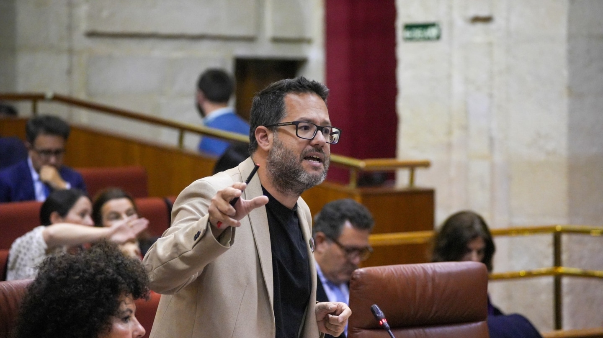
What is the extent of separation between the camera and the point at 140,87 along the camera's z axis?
44.3 feet

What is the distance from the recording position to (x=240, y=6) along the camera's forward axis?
14164 millimetres

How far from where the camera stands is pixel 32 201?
7.56m

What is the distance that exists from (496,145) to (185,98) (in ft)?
14.3

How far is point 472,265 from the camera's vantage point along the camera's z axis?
5.29 metres

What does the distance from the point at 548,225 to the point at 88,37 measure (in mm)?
5276

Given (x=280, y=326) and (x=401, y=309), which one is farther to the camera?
(x=401, y=309)

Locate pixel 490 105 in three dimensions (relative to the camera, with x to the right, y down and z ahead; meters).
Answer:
(1.25, -0.42, 10.22)

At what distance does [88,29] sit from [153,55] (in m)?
0.76

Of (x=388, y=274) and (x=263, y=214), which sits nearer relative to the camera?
(x=263, y=214)

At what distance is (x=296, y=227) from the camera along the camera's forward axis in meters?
3.92

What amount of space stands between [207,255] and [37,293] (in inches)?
18.0

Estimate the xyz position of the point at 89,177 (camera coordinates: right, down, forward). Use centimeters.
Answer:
(-129, 5, 943)

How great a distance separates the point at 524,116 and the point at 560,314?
2000 millimetres

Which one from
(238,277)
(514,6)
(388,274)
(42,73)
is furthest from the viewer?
(42,73)

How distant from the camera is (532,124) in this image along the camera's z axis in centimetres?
991

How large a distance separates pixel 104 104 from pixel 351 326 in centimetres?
798

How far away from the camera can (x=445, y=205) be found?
10648mm

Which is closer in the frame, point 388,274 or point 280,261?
point 280,261

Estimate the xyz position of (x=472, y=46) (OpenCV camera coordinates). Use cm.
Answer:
(113, -81, 1022)

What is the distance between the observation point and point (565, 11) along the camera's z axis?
945 centimetres

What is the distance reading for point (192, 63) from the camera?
1385 cm

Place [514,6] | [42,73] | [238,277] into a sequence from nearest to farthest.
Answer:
[238,277]
[514,6]
[42,73]
